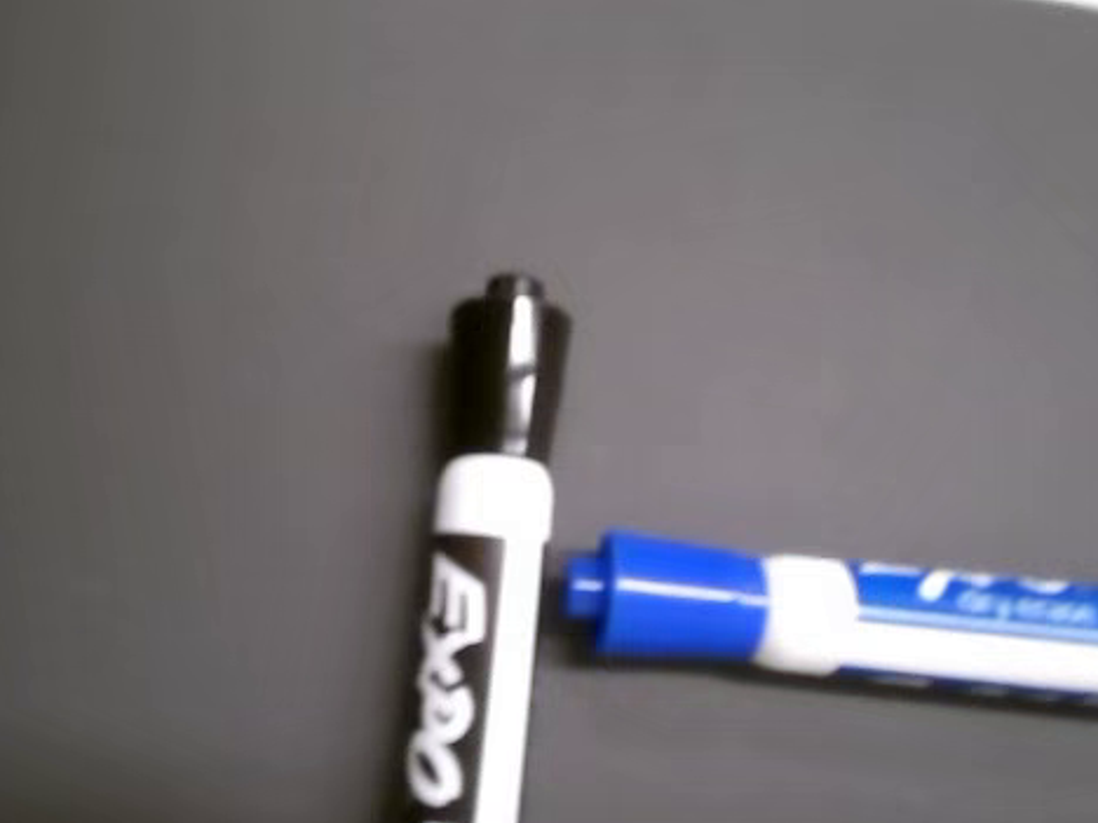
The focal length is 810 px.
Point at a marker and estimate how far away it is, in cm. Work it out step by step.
Position in the image: (1066, 643)
Opposite edges: (913, 688), (926, 567)
Size in the image = √((926 − 913)² + (688 − 567)²) = 122 px
Physical size ≈ 1.8 cm
Depth = focal length × physical size ÷ size in the image = 810 × 1.8 ÷ 122 = 12.0 cm
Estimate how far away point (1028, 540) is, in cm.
14.3
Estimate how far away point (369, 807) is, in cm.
13.0
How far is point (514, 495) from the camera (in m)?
0.113
